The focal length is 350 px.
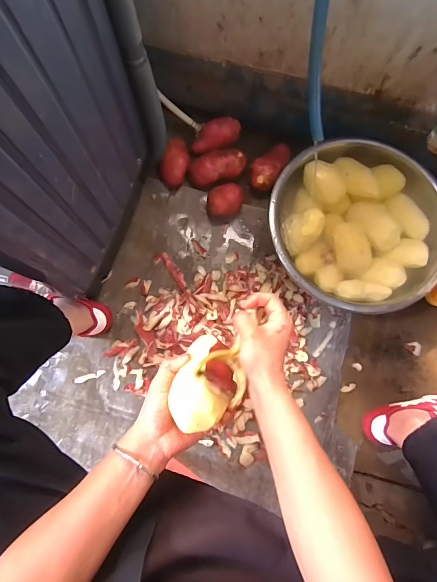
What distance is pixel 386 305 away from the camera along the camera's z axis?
714 mm

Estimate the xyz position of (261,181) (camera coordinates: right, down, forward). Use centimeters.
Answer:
(10.2, -25.9, 82.7)

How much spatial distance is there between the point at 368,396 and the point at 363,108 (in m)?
0.626

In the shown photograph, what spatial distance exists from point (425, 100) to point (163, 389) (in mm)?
710

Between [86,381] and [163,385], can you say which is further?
[86,381]

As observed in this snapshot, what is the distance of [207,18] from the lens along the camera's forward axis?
24.68 inches

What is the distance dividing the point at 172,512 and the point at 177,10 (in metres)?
0.795

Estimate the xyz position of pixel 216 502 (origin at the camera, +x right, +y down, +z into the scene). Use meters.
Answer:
(-0.003, 0.257, 0.425)

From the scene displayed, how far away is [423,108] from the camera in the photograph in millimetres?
678

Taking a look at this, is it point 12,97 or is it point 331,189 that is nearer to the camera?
point 12,97

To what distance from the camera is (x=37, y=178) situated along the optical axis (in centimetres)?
43.5

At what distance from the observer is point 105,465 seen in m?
0.376

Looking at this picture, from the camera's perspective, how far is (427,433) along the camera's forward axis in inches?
23.08

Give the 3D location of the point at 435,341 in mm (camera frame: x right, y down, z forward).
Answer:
(504, 118, 812)

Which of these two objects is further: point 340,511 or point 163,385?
point 163,385

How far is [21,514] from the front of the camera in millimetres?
342

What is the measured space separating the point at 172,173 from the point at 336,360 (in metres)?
0.582

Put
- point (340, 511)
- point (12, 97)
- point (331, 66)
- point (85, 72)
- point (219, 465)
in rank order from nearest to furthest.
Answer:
1. point (340, 511)
2. point (12, 97)
3. point (85, 72)
4. point (331, 66)
5. point (219, 465)

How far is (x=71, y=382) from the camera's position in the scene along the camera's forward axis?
2.532ft

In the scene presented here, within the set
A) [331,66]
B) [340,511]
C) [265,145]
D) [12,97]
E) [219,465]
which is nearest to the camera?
[340,511]

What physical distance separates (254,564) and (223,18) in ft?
2.675

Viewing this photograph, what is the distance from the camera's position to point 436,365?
81.6cm

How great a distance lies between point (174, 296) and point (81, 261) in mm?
240
